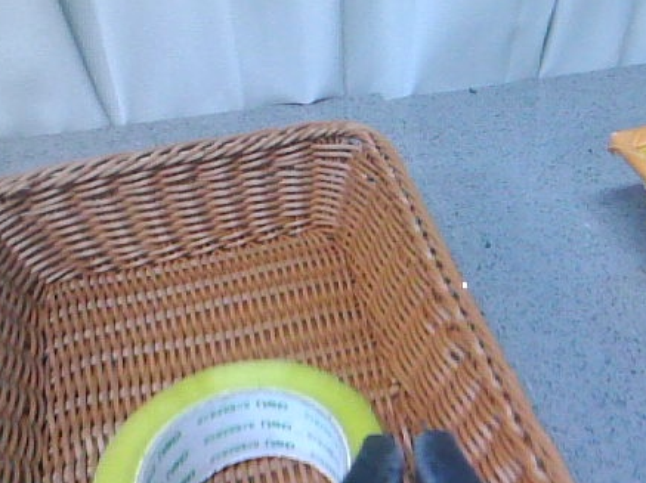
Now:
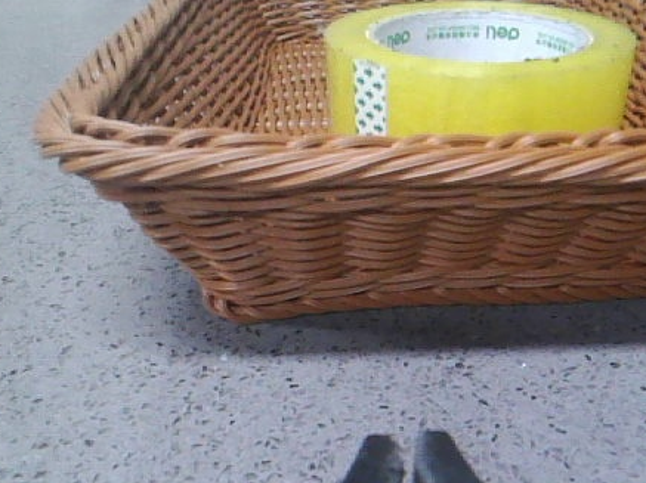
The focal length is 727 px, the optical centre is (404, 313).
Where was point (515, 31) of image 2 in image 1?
[283, 404]
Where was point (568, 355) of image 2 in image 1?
out of view
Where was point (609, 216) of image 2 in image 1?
out of view
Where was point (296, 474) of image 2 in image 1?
out of view
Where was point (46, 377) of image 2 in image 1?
out of view
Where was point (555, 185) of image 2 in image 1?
out of view
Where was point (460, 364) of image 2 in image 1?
out of view
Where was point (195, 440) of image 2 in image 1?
out of view
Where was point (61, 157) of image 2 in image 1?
out of view
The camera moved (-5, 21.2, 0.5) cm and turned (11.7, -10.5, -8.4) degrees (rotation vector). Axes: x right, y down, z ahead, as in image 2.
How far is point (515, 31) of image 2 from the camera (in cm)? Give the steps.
In image 1: (283, 404)
Lens distortion: small
Without the rotation = (283, 404) rotated by (-11.7, 10.5, 8.4) degrees = (391, 548)
Parallax in y = 548 - 31 = 517 px
Pixels from centre = 548 - 313 = 235 px
Depth = (focal length * move down - pixels from centre * move ahead) / parallax = (727 * 21.2 - 235 * 0.5) / 517 = (15412.4 - 117.5) / 517 = 15294.9 / 517 = 29.6 cm
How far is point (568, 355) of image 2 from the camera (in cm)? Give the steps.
In image 1: out of view, so can't triangulate
Depth ~ 21.6 cm
